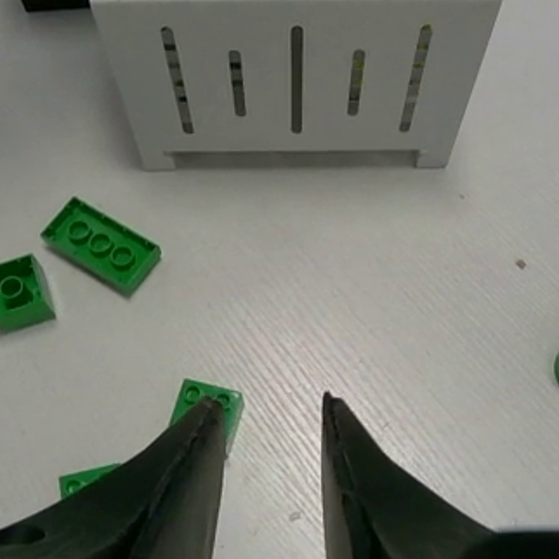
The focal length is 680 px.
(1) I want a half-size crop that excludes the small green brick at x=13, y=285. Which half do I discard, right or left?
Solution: left
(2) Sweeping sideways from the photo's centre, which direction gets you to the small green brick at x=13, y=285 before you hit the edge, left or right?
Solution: left
